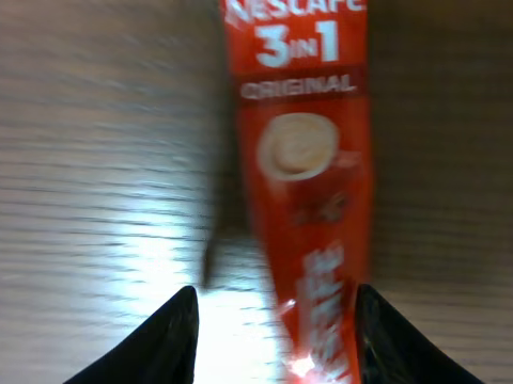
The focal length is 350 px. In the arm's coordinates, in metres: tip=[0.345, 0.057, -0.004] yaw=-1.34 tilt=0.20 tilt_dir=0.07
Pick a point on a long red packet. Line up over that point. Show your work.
Long red packet: at (295, 37)
Spot straight below the gripper: (271, 301)
Gap right in the picture ≈ 0.004 m
Gap up in the picture ≈ 0.071 m
Picture right, in the arm's axes = (cos(yaw), sin(yaw)) = (cos(-1.34), sin(-1.34)) = (0.229, -0.973)
Picture up, in the arm's axes = (-sin(yaw), cos(yaw)) = (0.973, 0.229)
Move = gap right × picture right + gap up × picture up = 0.004 × (0.229, -0.973) + 0.071 × (0.973, 0.229) = (0.070, 0.012) m
Target = tip + move = (0.345, 0.057) + (0.070, 0.012) = (0.415, 0.069) m
Length of the move = √(0.070² + 0.012²) = 0.071 m
Lined up before moving (within 0.02 m)? 0.071 ≥ 0.02, so no
